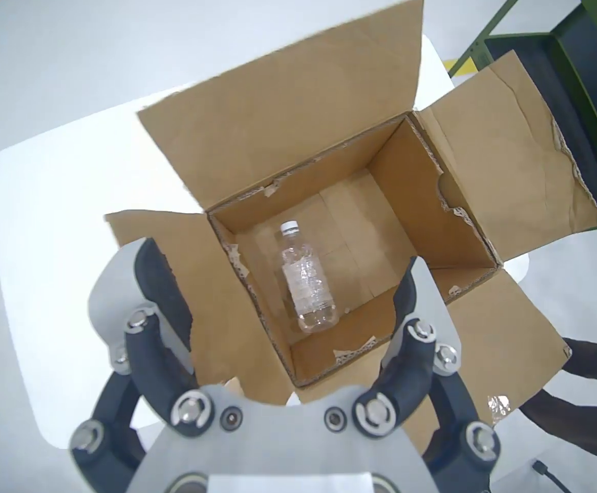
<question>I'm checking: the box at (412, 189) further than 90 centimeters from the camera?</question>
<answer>nope</answer>
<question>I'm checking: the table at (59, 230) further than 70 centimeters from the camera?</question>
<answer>nope</answer>
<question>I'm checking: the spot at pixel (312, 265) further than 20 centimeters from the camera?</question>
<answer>yep</answer>
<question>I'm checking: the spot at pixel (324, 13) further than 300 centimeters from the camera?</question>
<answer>nope</answer>
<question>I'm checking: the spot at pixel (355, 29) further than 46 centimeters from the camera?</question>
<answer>nope</answer>
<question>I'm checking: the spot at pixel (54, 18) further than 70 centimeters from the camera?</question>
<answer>yep</answer>
